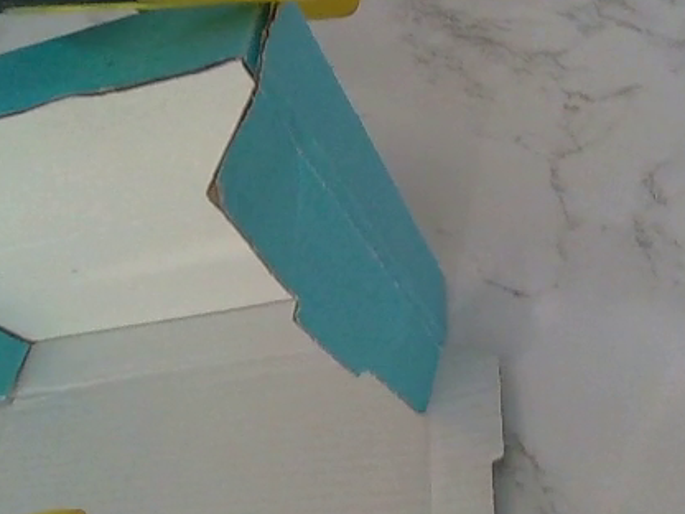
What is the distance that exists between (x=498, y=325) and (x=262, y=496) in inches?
3.90

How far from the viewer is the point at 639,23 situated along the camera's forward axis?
10.51 inches

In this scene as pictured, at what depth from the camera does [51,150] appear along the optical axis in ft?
0.56

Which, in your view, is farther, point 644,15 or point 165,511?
point 644,15

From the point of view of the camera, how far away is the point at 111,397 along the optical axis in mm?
272

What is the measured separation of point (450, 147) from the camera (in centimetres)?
27.2

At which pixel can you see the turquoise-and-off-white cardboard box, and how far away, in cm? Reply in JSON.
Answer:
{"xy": [331, 259], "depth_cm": 15.6}

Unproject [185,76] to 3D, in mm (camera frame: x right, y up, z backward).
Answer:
(-31, 36, -136)

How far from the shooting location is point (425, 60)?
30.9 centimetres

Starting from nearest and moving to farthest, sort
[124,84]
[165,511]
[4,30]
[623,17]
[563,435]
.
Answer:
[124,84] < [563,435] < [165,511] < [623,17] < [4,30]

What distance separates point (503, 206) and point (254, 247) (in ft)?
0.46

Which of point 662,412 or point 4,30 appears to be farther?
point 4,30

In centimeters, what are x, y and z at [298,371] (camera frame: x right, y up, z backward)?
(-1.6, -4.2, -24.1)

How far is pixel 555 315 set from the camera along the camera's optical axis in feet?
0.69

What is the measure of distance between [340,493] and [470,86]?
0.594 feet

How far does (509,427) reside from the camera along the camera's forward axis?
19.6 centimetres

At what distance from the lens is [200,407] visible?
0.25 m

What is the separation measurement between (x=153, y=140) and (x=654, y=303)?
155mm
